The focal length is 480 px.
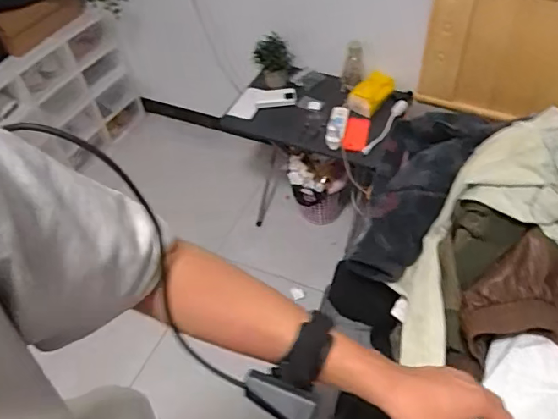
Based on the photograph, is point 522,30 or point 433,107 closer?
point 522,30

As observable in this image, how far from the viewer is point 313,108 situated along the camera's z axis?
5.451 ft

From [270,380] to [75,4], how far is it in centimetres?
185.2

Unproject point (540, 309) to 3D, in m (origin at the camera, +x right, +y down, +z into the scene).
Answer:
(0.470, 0.180, 0.809)

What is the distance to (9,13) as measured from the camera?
1837mm

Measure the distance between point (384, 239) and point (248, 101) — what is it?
0.84m

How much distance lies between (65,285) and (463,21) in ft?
4.13

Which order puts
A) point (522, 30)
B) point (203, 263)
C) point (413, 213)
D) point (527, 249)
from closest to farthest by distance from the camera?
point (203, 263)
point (527, 249)
point (413, 213)
point (522, 30)

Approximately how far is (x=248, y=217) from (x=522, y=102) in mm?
1175

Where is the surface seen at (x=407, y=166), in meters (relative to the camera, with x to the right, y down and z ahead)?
(0.340, -0.114, 1.212)

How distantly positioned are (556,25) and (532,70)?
0.14 m

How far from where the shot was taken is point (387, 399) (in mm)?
433

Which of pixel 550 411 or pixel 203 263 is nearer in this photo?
pixel 203 263

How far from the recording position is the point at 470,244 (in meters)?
0.93

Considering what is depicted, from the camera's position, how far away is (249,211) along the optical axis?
6.801ft

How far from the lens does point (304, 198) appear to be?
175.8 cm

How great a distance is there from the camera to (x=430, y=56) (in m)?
1.37

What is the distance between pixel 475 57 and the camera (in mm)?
1308

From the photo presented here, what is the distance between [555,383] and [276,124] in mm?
1165

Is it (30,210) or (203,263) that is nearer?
(30,210)

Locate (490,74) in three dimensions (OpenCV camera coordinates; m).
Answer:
(0.633, -0.403, 1.320)

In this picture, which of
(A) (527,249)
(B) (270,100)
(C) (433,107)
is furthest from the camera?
(B) (270,100)

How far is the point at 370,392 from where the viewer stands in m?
0.44
